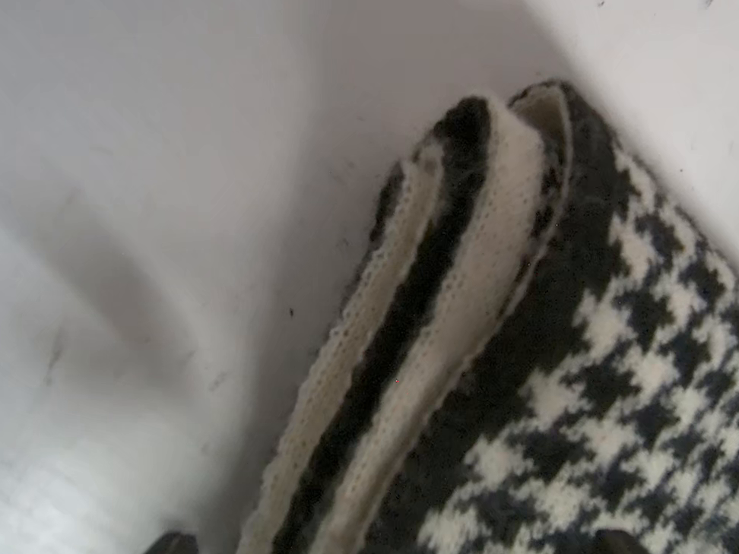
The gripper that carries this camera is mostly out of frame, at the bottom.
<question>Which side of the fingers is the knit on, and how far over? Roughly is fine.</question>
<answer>Right by 35 mm.</answer>
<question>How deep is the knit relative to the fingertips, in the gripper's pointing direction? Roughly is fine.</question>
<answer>28 mm.</answer>
